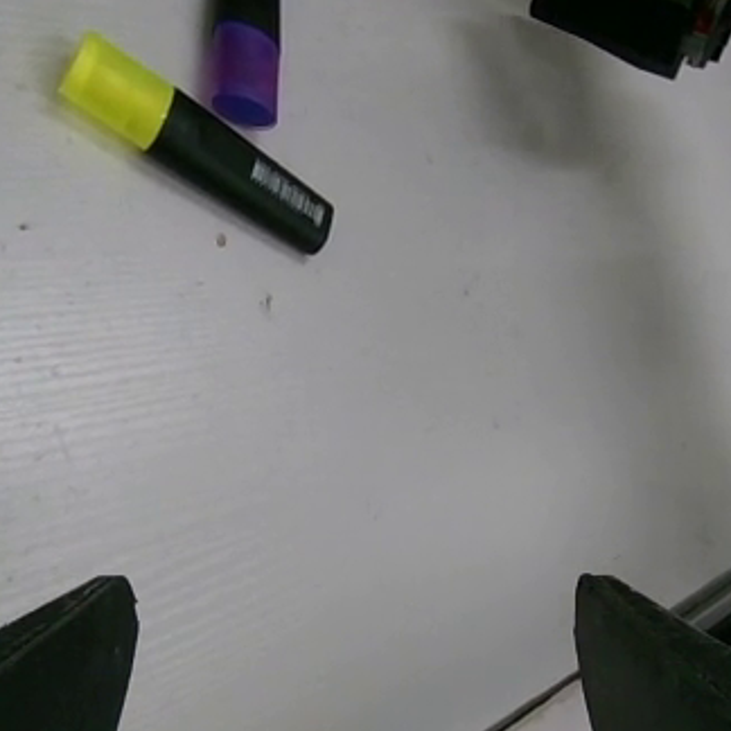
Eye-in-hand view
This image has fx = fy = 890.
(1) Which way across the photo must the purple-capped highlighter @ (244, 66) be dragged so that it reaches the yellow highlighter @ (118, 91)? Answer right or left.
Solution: left
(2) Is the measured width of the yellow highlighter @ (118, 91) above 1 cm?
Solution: yes
